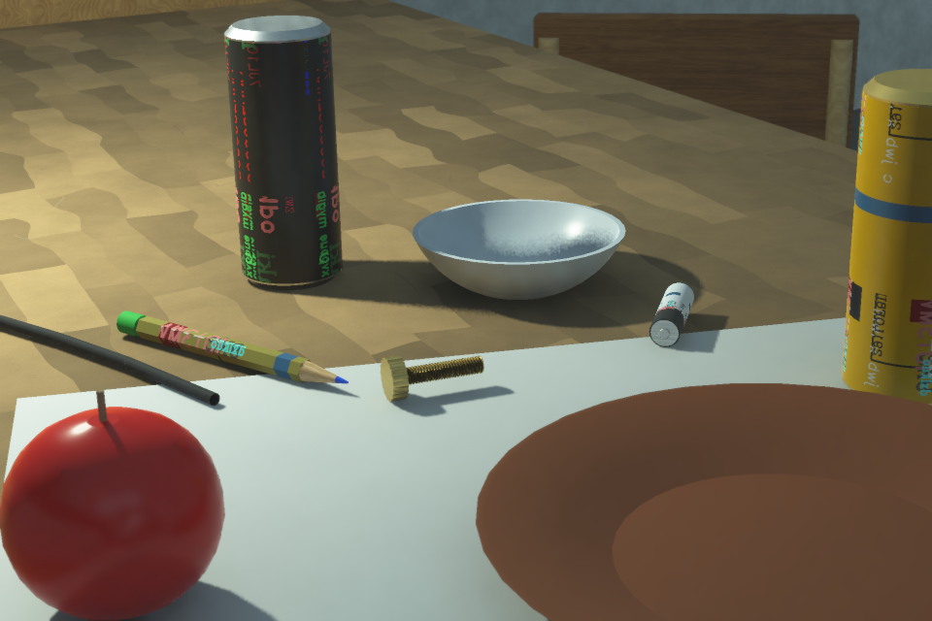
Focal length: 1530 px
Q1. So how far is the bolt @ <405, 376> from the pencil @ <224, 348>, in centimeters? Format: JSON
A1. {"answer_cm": 9.7}

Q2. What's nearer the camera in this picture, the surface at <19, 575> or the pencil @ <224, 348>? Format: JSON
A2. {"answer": "surface at <19, 575>"}

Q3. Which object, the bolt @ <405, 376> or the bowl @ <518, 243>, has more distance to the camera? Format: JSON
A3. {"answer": "bowl"}

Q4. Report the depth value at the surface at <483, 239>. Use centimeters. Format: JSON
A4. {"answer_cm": 82.7}

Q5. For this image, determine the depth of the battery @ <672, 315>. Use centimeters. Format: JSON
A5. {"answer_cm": 70.6}

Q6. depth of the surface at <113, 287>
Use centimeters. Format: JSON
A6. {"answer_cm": 80.2}

